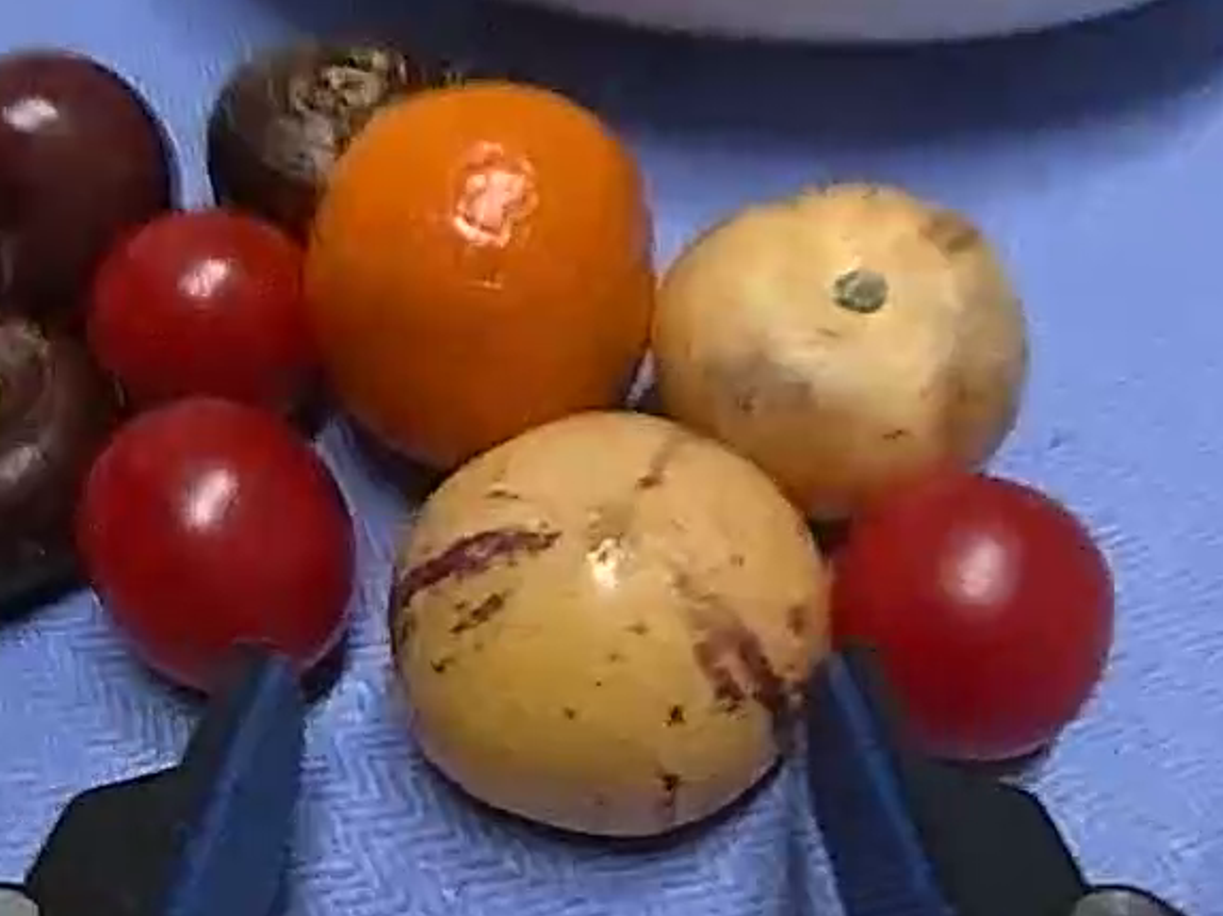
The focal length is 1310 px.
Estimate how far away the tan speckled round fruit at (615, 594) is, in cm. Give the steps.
Actual size ≈ 4.0 cm
Endpoints: (519, 815), (685, 434)
Apparent size = √((685 − 519)² + (815 − 434)²) = 416 px
Distance from the camera = focal length × actual size / apparent size = 1310 × 4.0 / 416 = 12.6 cm
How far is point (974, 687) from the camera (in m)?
0.121
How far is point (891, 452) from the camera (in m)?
0.138
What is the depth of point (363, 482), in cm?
16.4
